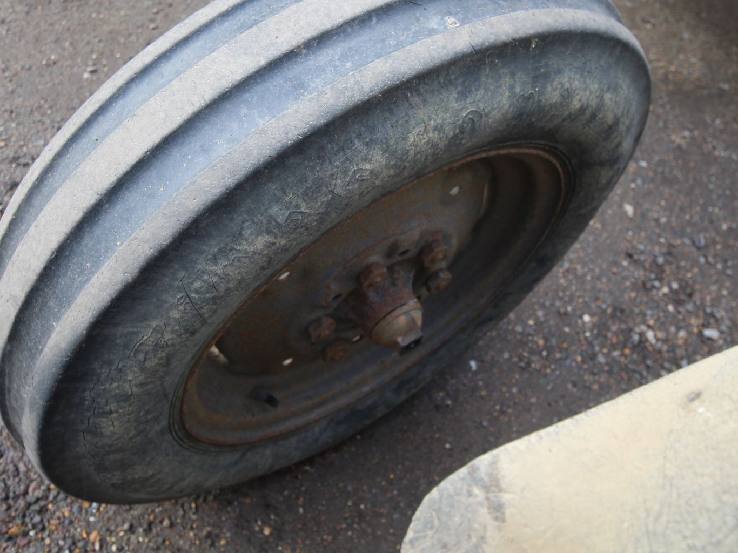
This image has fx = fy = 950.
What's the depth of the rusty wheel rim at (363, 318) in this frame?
The rusty wheel rim at (363, 318) sits 988 millimeters from the camera.
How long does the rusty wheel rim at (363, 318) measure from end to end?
At its longest, the rusty wheel rim at (363, 318) measures roughly 496 millimeters.
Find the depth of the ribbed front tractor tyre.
Seen from the camera, the ribbed front tractor tyre lies at a depth of 746 millimeters.
